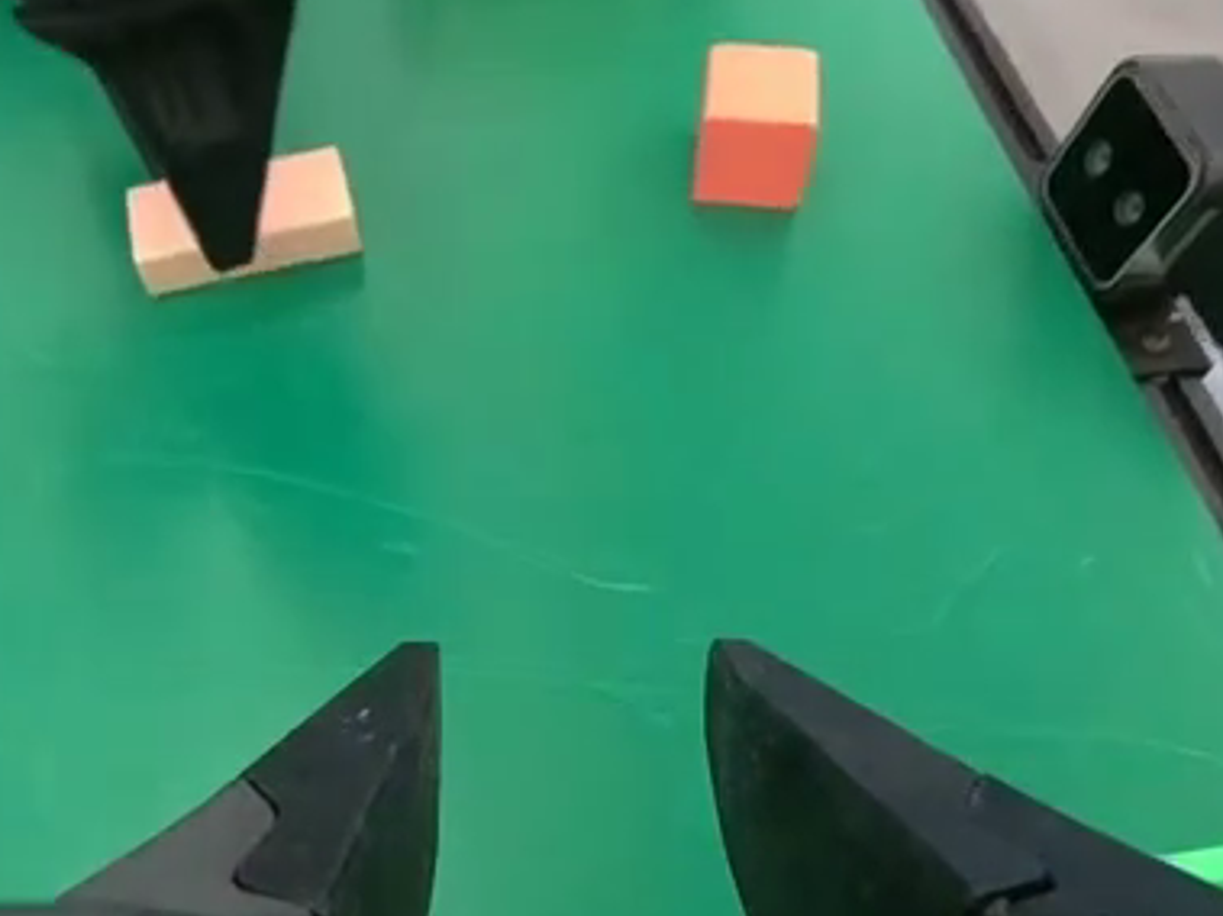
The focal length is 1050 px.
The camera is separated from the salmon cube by 27 cm.
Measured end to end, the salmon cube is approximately 4 cm.
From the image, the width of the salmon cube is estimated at 3 cm.
